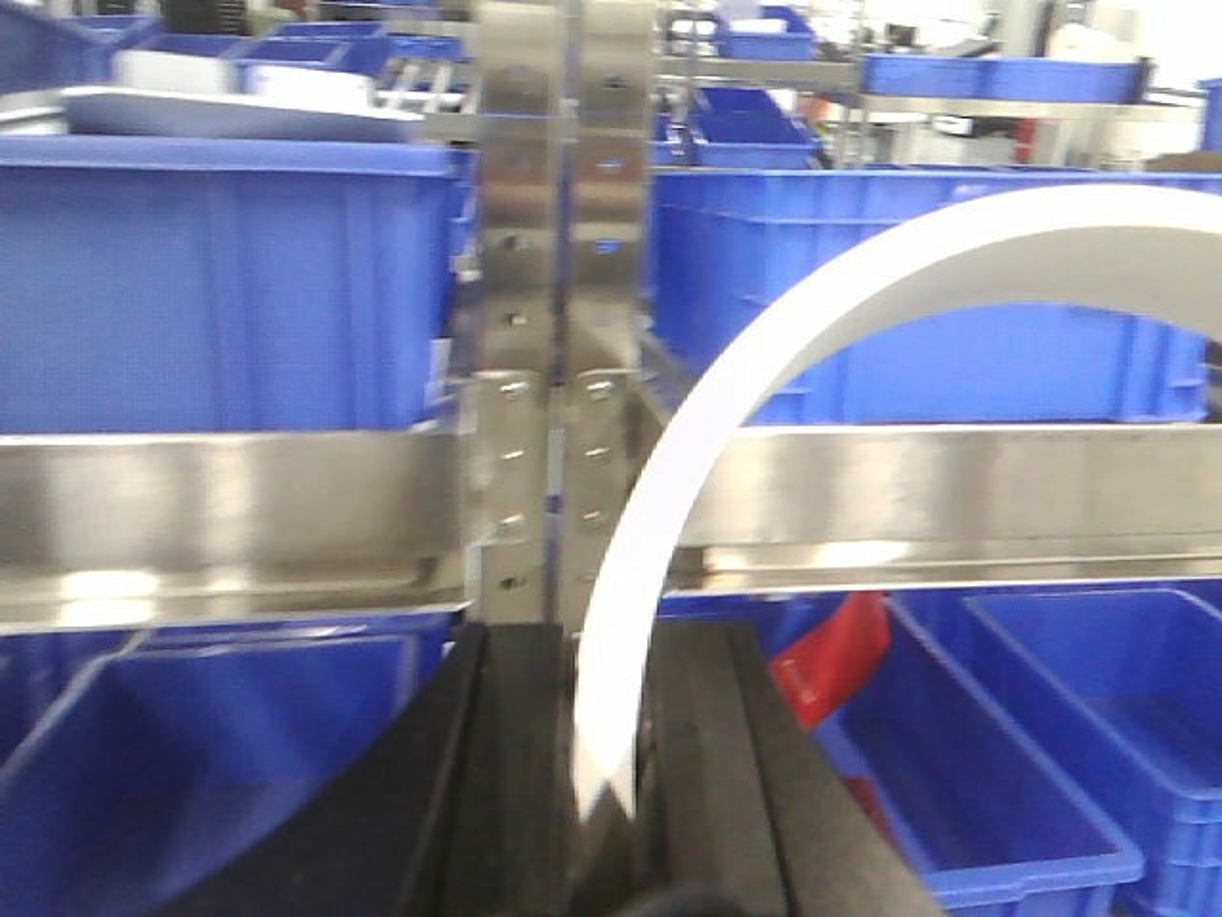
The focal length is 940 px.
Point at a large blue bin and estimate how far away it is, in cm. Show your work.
Position in the image: (197, 285)
Edges: (227, 142), (227, 428)
Apparent size = 428 - 142 = 286 px
True size ~ 14.2 cm
Distance from the camera = focal length * true size / apparent size = 940 * 14.2 / 286 = 46.7 cm
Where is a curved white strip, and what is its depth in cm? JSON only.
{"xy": [1114, 247], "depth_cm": 12.9}
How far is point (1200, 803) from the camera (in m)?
1.013
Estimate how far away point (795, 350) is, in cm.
11.4
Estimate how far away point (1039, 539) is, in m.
0.564
